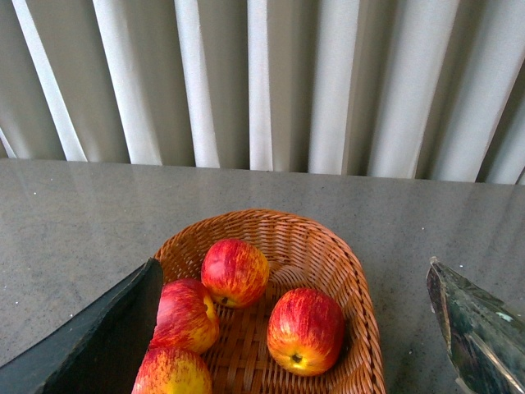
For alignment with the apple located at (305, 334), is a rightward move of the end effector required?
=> Yes
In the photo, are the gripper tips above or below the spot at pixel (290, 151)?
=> The gripper tips appear below the spot at pixel (290, 151) in the photo.
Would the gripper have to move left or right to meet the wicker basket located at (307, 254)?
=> Right, that's it.
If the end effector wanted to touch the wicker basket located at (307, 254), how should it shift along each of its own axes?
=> The gripper should go 0.049 metres right, 0.197 metres down and 0.250 metres forward.
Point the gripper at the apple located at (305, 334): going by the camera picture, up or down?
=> Looks like down.
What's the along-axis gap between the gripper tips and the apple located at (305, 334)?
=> Around 0.103 metres to go.
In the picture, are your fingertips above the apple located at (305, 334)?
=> Yes.
